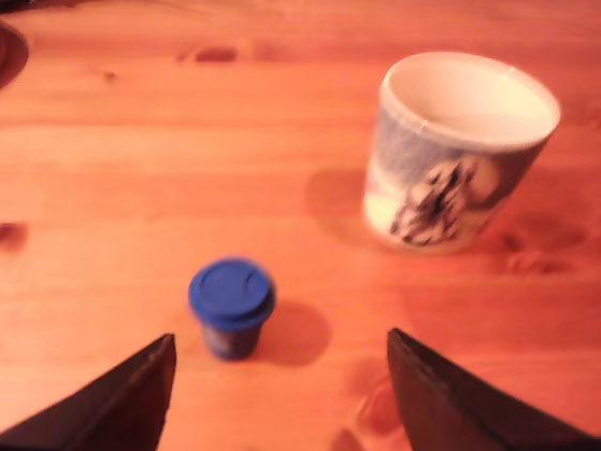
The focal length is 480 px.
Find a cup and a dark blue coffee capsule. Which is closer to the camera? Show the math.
Cup: pixel (456, 148), depth ≈ 21.8 cm
Dark blue coffee capsule: pixel (232, 305), depth ≈ 17.6 cm
Compare the depths: 17.6 < 21.8
Closer to the camera: dark blue coffee capsule
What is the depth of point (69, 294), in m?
0.22
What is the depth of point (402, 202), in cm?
25.2
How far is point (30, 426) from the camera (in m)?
0.08
